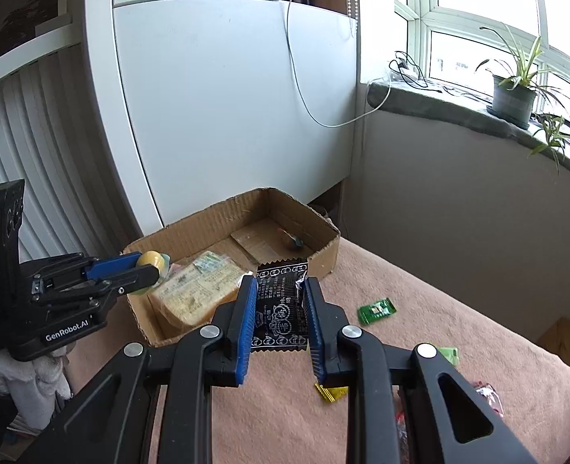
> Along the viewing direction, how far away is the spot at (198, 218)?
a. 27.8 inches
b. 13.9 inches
b.
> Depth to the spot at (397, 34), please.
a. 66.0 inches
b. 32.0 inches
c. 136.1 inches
b.
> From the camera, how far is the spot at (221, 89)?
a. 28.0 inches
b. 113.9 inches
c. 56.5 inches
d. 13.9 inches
d.
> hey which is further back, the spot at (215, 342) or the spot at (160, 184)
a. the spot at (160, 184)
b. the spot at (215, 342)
a.
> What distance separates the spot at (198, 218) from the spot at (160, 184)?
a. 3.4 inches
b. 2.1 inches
a.
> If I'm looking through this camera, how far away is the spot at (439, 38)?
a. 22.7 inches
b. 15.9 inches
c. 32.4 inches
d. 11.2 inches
c.
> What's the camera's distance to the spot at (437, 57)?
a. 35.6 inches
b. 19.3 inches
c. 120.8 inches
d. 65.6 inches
a.
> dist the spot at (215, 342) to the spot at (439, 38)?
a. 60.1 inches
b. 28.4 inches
a.
